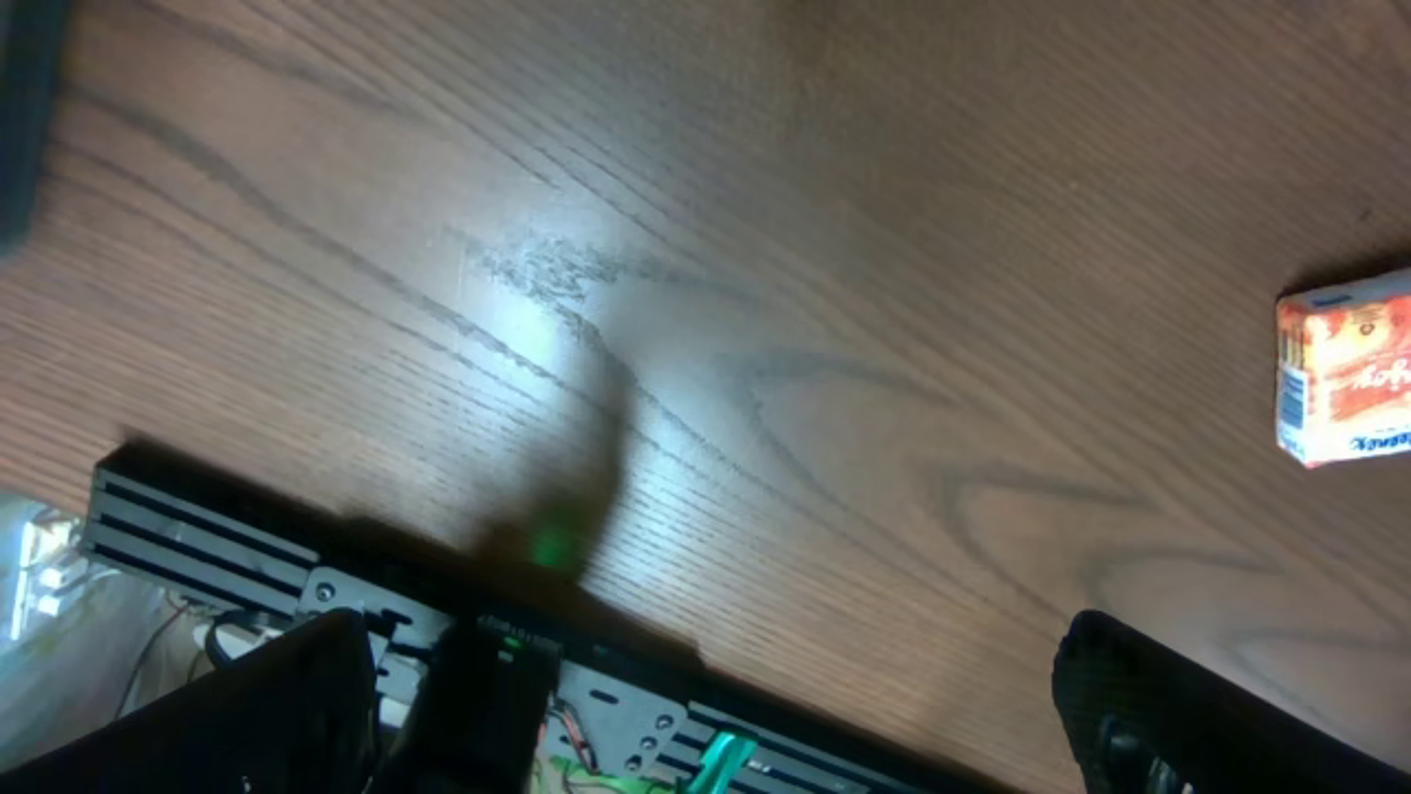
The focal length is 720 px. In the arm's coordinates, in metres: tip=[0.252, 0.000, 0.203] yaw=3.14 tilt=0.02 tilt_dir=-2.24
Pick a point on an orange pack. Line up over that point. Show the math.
Orange pack: at (1345, 323)
Going straight down, the gripper lands at: (703, 251)
Gap right in the image ~ 0.250 m
Gap up in the image ~ -0.018 m
Image right, in the arm's axes = (cos(yaw), sin(yaw)) = (cos(3.14), sin(3.14)) = (-1.000, 0.002)
Image up, in the arm's axes = (-sin(yaw), cos(yaw)) = (-0.002, -1.000)
Move = gap right * image right + gap up * image up = 0.250 * (-1.000, 0.002) + (-0.018) * (-0.002, -1.000) = (-0.250, 0.018) m
New position = tip + move = (0.252, 0.000) + (-0.250, 0.018) = (0.002, 0.018) m
Distance to move = sqrt((-0.250)**2 + 0.018**2) = 0.251 m
Lined up to begin with (within 0.02 m)? 0.251 >= 0.02, so no
